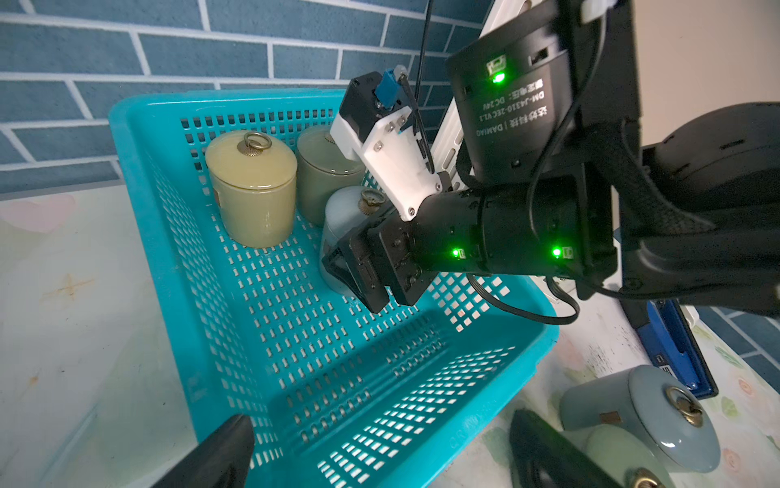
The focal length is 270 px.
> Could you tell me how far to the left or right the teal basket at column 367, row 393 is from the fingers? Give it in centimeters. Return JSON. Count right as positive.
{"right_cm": -1.4}
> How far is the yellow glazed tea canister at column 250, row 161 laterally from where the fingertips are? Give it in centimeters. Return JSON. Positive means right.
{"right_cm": -11.9}
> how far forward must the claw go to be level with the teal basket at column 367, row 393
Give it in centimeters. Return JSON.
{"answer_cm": 11.7}
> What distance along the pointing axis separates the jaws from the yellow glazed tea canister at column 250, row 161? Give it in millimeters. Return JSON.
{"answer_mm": 196}
